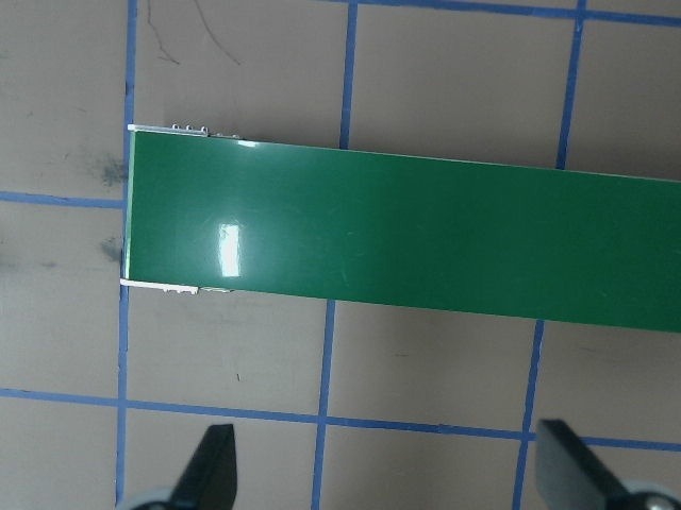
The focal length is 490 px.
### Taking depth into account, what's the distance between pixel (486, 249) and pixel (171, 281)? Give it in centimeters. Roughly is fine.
About 31 cm.

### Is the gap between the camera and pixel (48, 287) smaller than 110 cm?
yes

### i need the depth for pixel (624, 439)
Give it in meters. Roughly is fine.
Maybe 0.57 m.

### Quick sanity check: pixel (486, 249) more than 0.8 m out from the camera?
no

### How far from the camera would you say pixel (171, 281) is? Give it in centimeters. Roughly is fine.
49 cm.

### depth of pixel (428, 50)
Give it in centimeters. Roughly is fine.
Roughly 53 cm.

